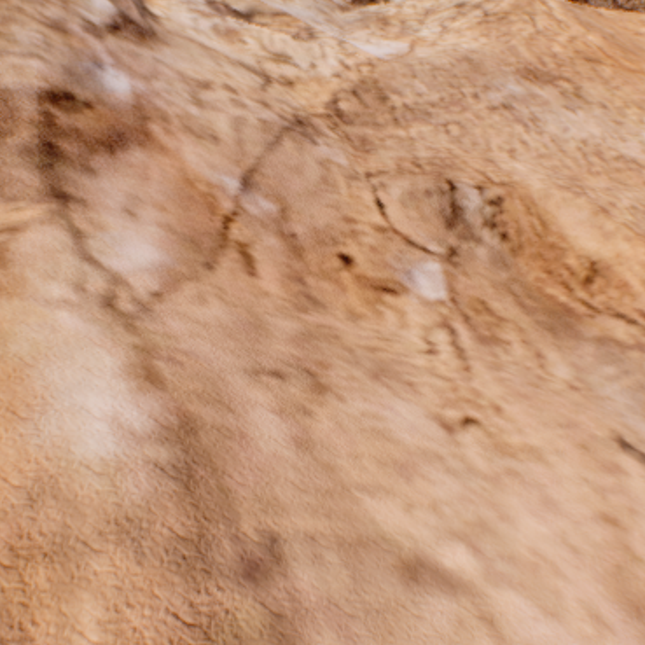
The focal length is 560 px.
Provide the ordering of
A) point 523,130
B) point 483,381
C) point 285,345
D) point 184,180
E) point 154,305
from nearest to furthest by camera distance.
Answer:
point 154,305, point 285,345, point 483,381, point 184,180, point 523,130

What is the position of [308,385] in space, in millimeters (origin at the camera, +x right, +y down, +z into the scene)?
(-80, 336, 3092)

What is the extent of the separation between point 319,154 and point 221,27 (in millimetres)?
3426

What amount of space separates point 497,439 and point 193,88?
477cm

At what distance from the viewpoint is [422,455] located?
2931 millimetres

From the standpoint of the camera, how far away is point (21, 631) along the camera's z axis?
1644mm

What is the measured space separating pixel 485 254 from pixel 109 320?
471cm

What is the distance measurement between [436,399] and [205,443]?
6.39 ft

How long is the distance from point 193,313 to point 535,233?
4.90m

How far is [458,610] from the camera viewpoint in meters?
2.02

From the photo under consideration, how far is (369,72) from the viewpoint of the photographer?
8465 millimetres

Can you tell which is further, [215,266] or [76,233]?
[215,266]

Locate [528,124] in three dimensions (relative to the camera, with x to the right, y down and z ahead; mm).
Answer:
(3121, -3018, 8422)

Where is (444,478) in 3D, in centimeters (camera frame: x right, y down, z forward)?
(60, 76, 281)

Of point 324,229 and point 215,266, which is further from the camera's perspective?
point 324,229

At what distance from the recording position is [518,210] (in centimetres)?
684

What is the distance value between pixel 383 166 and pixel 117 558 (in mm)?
5830

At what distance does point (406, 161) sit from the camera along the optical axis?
698cm

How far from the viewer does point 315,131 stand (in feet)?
22.0

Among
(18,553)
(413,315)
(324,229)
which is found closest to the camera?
(18,553)

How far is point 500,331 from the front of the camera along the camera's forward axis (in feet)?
17.3

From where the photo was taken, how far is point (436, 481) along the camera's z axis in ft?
9.00

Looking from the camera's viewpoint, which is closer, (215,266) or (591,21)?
(215,266)
